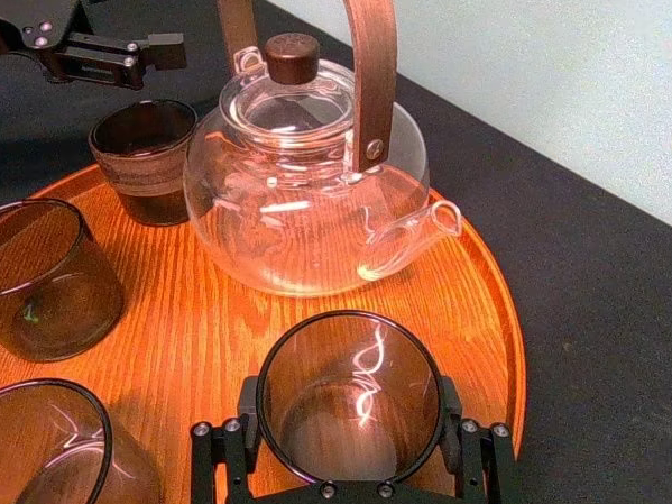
Q: How far is the spot at pixel (57, 21) from me, looking through this camera? (Unit: inches) Digits only.
A: 9.0
Q: Of the spot at pixel (110, 26) and the spot at pixel (576, 88), which is a longer way from the camera?
A: spot at pixel (110, 26)
Q: Is it the spot at pixel (635, 139) or the spot at pixel (14, 130) that's farther from the camera?
A: spot at pixel (14, 130)
Q: Estimate the distance from the camera to the spot at pixel (361, 428). (Unit: inches) Digits only.
A: 7.7
Q: Based on this photo, what's the distance between the spot at pixel (57, 21) and the spot at pixel (110, 26)? (Unit: inches) Digits only.
A: 16.7
